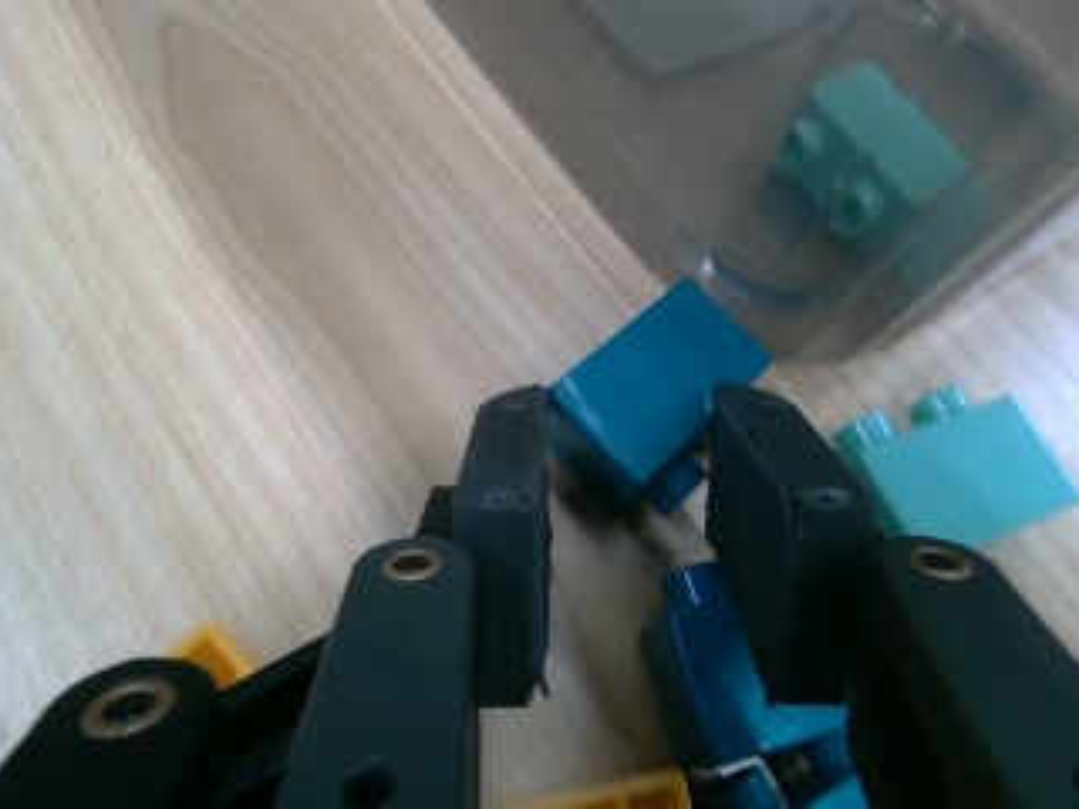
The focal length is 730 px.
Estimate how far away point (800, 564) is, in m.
0.070
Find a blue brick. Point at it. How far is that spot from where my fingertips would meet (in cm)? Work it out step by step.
Where the fingertips would meet: at (628, 460), depth ~ 11.2 cm
Blue brick: at (655, 385), depth ~ 10.7 cm
Ahead = object depth - fingertip depth = 10.7 - 11.2 = -0.5 cm
Right of the fingertips ~ 0.4 cm
Down from the fingertips ~ -1.1 cm
Distance = sqrt(ahead**2 + right**2 + down**2) = sqrt((-0.5)**2 + 0.4**2 + (-1.1)**2) = 1.3 cm
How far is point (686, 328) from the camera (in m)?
0.112
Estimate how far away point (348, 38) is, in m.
0.151
